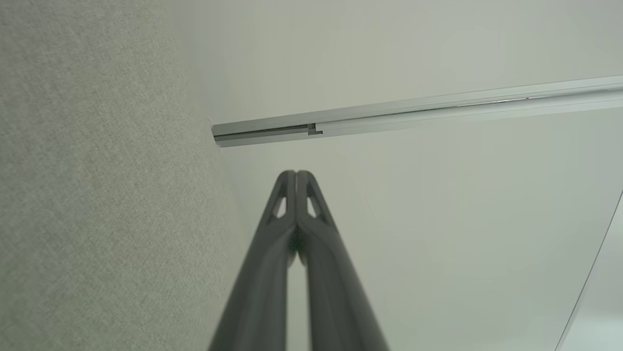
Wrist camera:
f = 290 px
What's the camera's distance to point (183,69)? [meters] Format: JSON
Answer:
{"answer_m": 0.338}
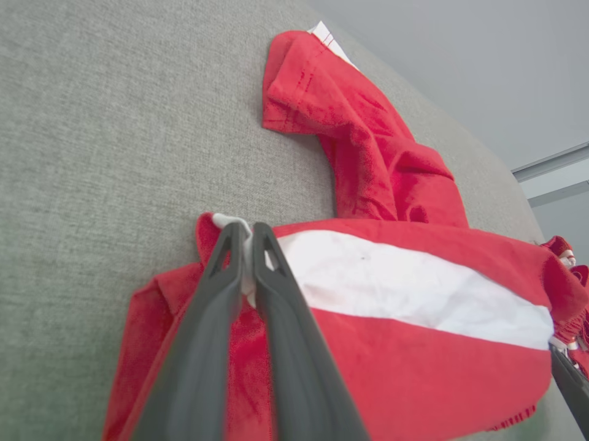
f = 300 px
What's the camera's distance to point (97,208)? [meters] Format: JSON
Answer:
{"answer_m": 0.100}
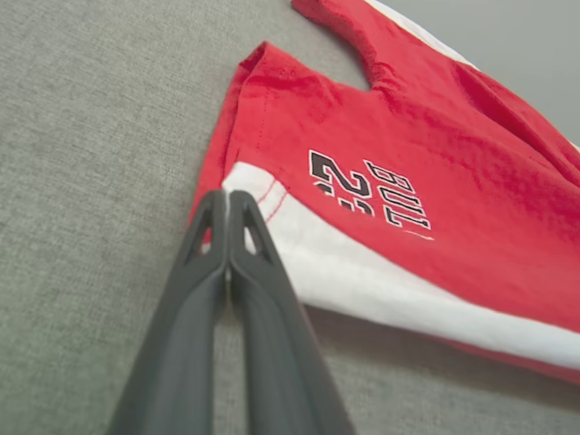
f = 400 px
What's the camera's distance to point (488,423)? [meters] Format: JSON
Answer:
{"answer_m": 0.179}
